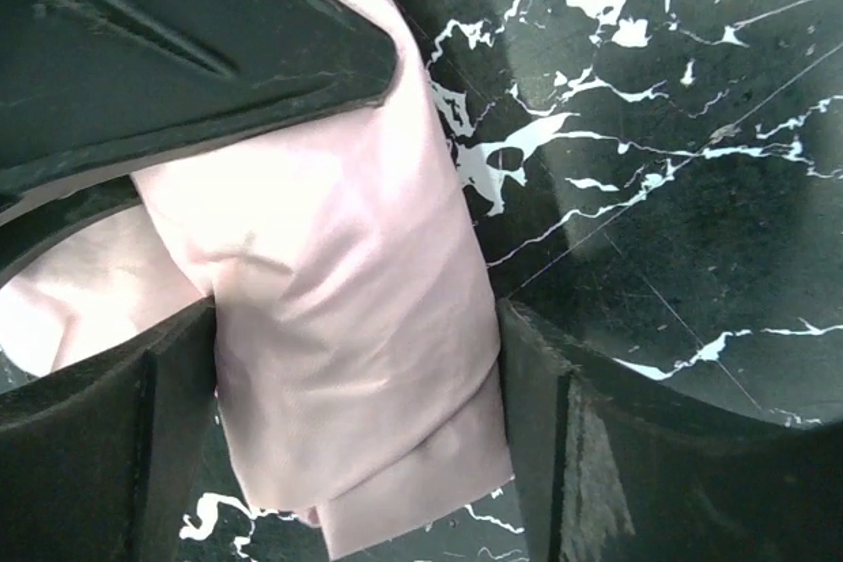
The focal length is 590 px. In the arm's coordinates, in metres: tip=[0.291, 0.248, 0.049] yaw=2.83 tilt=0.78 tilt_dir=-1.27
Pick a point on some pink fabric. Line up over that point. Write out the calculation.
Pink fabric: at (303, 222)
Going straight down, the gripper lands at: (356, 311)
Error right in the picture: about 0.004 m
Error up in the picture: about 0.029 m
Picture right, in the arm's axes = (cos(yaw), sin(yaw)) = (cos(2.83), sin(2.83)) = (-0.952, 0.307)
Picture up, in the arm's axes = (-sin(yaw), cos(yaw)) = (-0.307, -0.952)
Move = error right * picture right + error up * picture up = 0.004 * (-0.952, 0.307) + 0.029 * (-0.307, -0.952) = (-0.013, -0.026) m
New position = tip + move = (0.291, 0.248) + (-0.013, -0.026) = (0.278, 0.222) m
Length of the move = sqrt((-0.013)^2 + (-0.026)^2) = 0.029 m
Lined up already (within 0.02 m)? 0.029 >= 0.02, so no
